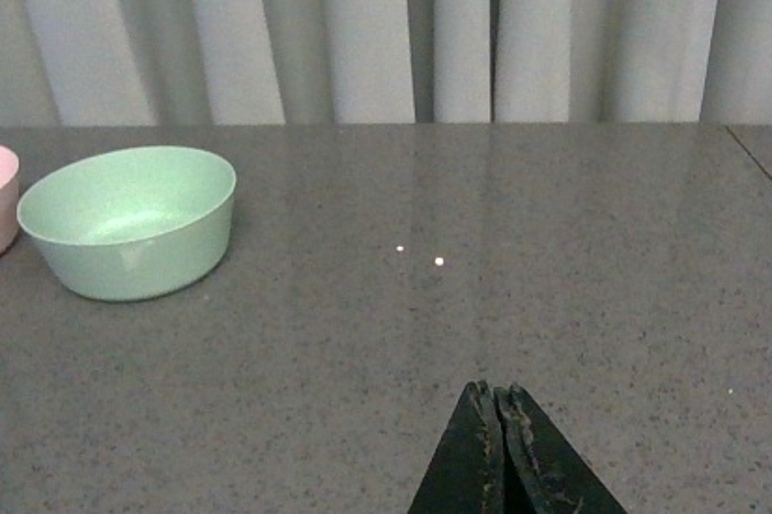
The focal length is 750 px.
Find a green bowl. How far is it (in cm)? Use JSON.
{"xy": [129, 223], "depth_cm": 47.5}
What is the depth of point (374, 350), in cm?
36.9
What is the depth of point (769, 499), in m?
0.288
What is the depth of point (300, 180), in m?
0.537
